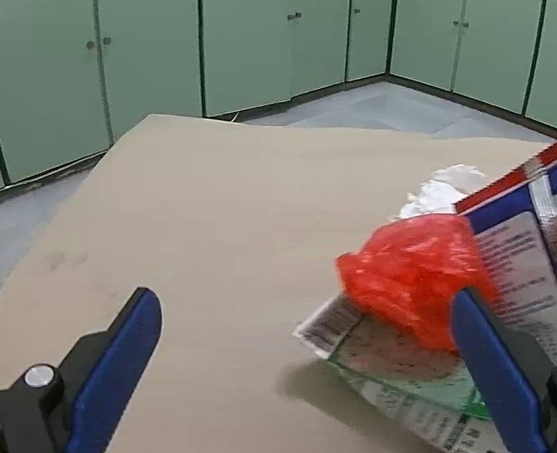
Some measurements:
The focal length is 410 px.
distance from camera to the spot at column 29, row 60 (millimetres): 1116
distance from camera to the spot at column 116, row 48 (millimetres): 1311
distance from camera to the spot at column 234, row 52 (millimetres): 1659
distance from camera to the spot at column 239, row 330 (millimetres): 237
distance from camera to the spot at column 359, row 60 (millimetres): 2250
